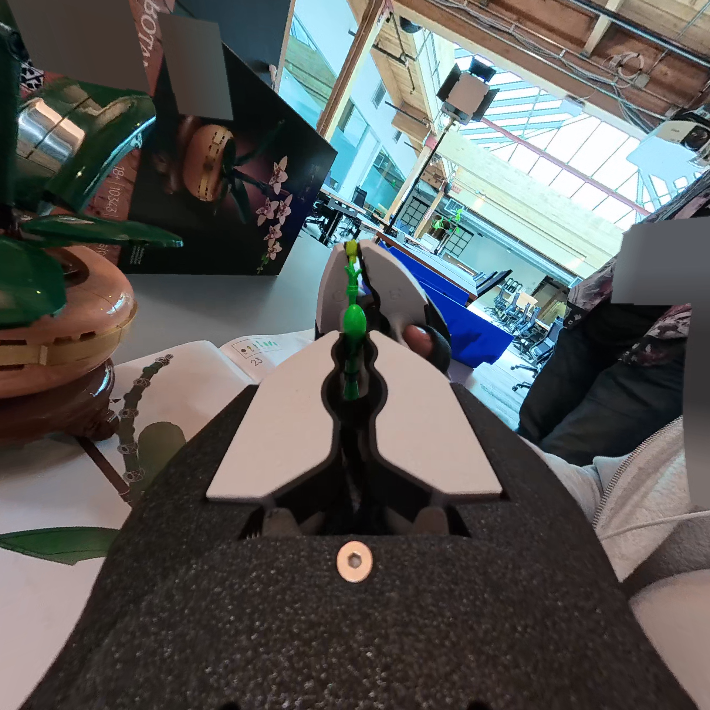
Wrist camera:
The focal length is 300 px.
The distance from the camera to the spot at (451, 110) is 75.2 inches.
From the lens, the spot at (116, 287) is about 4.9 inches away.
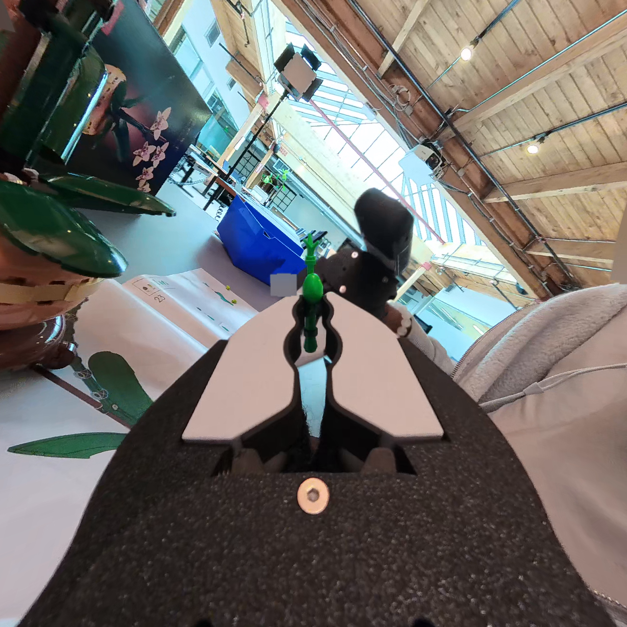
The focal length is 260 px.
The distance from the camera to the spot at (547, 99) is 103.0 inches.
From the lens, the spot at (530, 420) is about 10.0 inches away.
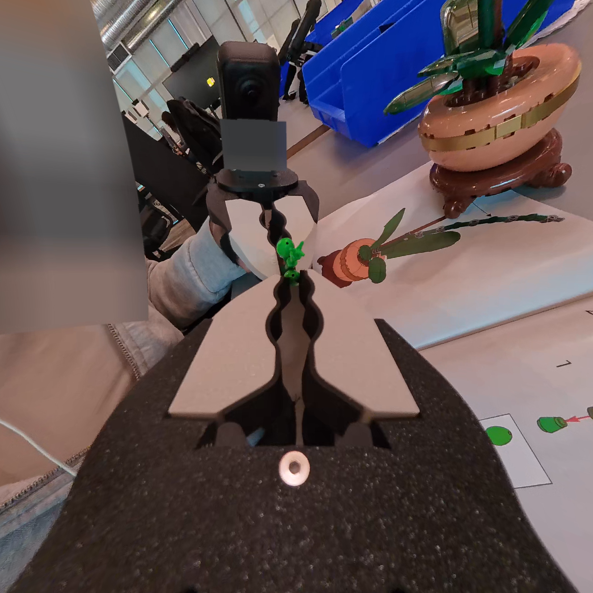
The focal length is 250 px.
The distance from the camera to the spot at (473, 256) is 6.6 inches.
From the lens, the spot at (98, 545) is about 1.6 inches away.
